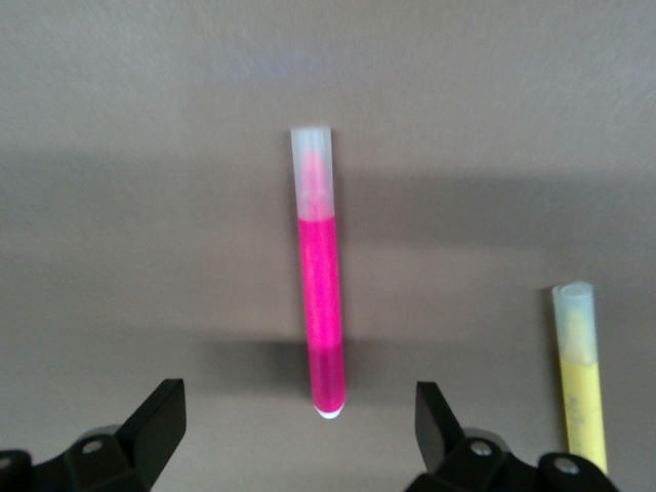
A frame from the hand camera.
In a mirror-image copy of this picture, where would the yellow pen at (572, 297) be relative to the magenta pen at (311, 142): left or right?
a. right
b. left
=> b
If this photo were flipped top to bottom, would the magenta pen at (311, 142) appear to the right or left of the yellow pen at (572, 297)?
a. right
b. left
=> b
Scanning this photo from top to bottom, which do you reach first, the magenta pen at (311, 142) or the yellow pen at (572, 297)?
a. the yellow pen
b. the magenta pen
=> b
